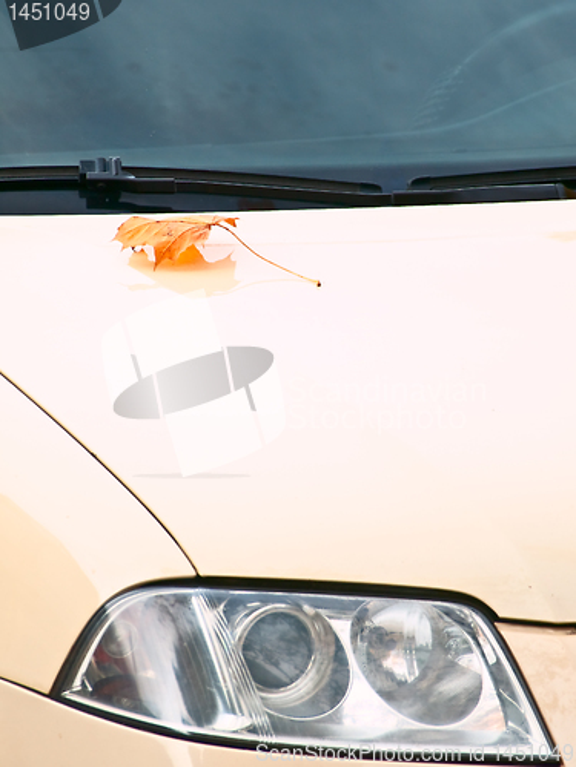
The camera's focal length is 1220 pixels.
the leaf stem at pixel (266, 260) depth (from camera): 142 cm.
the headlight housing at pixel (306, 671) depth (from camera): 112 cm.
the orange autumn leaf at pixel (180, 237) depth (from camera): 144 cm.
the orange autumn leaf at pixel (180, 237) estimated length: 24 cm.
